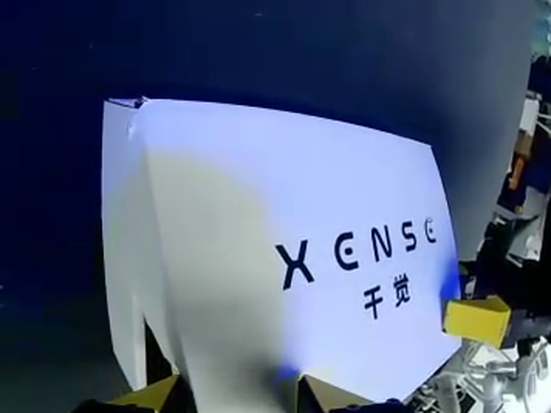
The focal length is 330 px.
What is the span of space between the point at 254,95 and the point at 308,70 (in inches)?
1.50

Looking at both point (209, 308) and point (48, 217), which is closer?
point (209, 308)

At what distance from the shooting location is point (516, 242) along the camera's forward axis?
3.370 ft

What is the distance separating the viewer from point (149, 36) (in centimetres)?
11.8

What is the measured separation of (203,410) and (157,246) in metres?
0.05

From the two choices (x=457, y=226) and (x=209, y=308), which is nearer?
(x=209, y=308)

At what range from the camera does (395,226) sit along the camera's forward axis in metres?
0.15

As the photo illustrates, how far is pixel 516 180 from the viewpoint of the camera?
127.05 inches

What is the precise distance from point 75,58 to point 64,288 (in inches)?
4.22

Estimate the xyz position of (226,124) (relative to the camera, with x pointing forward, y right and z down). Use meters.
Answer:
(0.104, -0.015, -0.027)

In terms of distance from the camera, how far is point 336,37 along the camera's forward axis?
17.5cm

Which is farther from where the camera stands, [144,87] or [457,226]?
[457,226]

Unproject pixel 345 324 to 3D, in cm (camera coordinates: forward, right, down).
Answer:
(12.1, 2.9, 4.5)

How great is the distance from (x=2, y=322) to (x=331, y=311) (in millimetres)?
158

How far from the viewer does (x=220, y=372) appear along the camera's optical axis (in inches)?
3.42

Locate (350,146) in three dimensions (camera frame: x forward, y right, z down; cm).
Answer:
(14.2, 3.3, -2.7)

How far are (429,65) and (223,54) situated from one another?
0.632 feet

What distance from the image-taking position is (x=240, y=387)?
0.294 feet

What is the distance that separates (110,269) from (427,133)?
276 mm

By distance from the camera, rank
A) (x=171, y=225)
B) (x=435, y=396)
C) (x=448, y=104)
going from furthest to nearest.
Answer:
(x=435, y=396) > (x=448, y=104) > (x=171, y=225)

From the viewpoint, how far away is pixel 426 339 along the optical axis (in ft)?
0.54

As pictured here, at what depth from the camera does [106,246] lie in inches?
5.33

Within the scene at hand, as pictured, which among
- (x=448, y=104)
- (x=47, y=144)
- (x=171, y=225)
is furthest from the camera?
(x=448, y=104)
